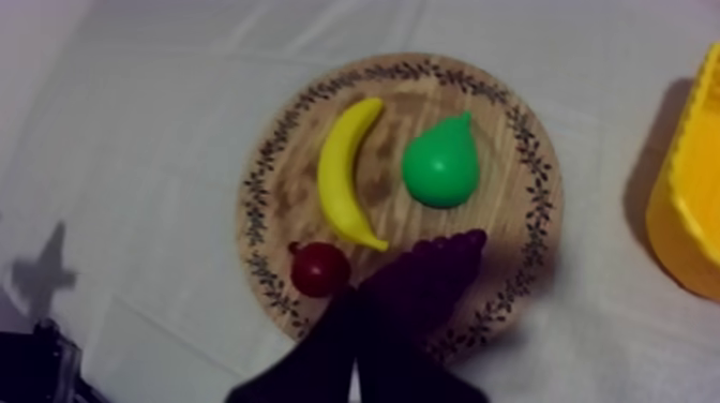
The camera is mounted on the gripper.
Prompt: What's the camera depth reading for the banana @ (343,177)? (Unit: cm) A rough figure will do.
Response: 36

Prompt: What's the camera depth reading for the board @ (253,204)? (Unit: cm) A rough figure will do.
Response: 40

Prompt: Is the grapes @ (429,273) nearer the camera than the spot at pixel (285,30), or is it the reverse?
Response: grapes @ (429,273)

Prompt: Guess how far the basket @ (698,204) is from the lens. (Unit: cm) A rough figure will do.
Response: 31

